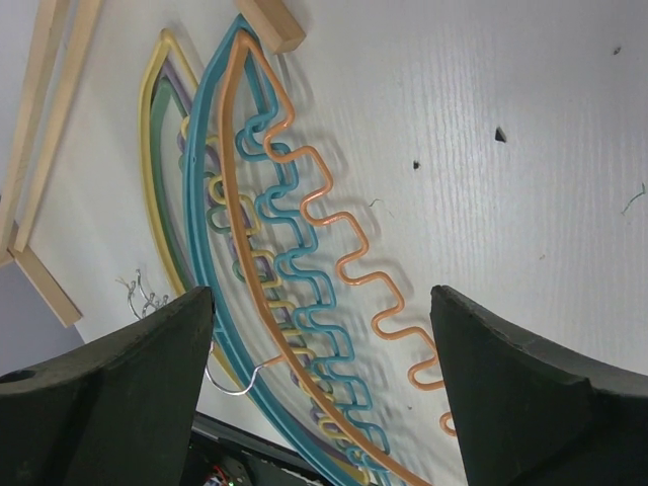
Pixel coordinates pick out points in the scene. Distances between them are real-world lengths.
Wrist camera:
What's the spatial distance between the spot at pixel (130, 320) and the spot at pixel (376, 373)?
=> 368 mm
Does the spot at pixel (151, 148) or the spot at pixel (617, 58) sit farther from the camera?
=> the spot at pixel (151, 148)
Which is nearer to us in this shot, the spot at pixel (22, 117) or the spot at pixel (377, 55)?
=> the spot at pixel (377, 55)
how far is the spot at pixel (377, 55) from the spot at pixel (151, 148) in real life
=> 210 mm
